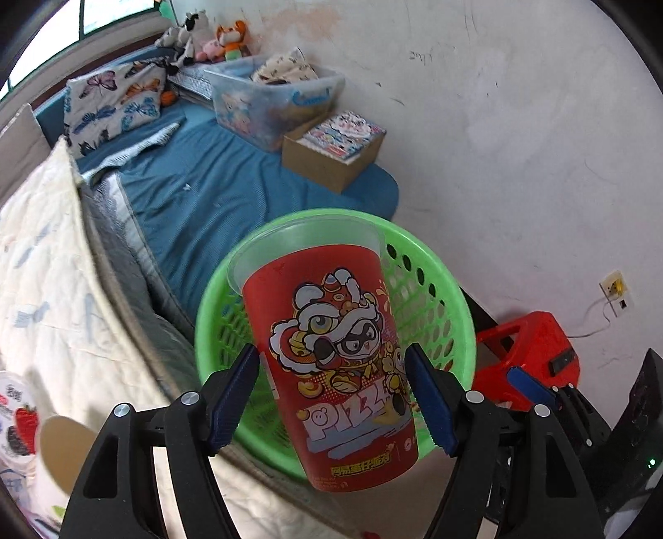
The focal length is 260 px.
Depth estimate for the spot at (485, 222), please. (in cm)
Answer:
66.7 cm.
how far away is the spot at (132, 323) from the camera in this shot
(in cm)
Answer:
Roughly 15.8 cm from the viewpoint.
Please determine whether the spot at (119, 231) is closer to the camera than the spot at (358, 486). Reply YES or NO.
Answer:
NO
What is the distance between the spot at (490, 214) and the spot at (119, 231), measured point to point (cm)?
Answer:
I get 107.6 cm.
Distance of the spot at (490, 214) from the lens (cm)?
Answer:
Maybe 64.0 cm.
how far away is the spot at (236, 220) from the camera in this shot
(in cm)
Answer:
58.4 cm, roughly.
How far off is the spot at (293, 178) from the spot at (132, 323) (cm)?
Answer:
I'd say 62.1 cm.
